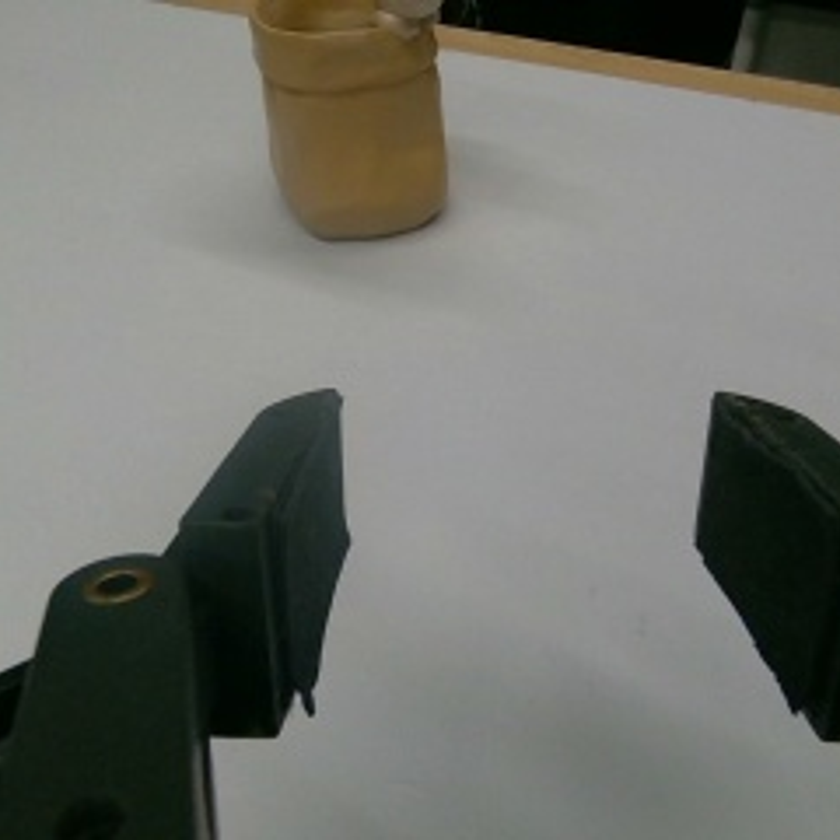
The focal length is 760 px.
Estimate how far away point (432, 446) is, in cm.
22.5
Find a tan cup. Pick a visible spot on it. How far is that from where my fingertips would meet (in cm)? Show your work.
Where the fingertips would meet: at (517, 464), depth ≈ 11.2 cm
Tan cup: at (351, 103), depth ≈ 26.9 cm
Ahead = object depth - fingertip depth = 26.9 - 11.2 = 15.7 cm
Right of the fingertips ≈ -4.6 cm
Down from the fingertips ≈ -11.8 cm
Total distance = sqrt(ahead^2 + right^2 + down^2) = sqrt(15.7^2 + (-4.6)^2 + (-11.8)^2) = 20.2 cm
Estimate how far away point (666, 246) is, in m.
0.299
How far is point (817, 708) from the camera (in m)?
0.079
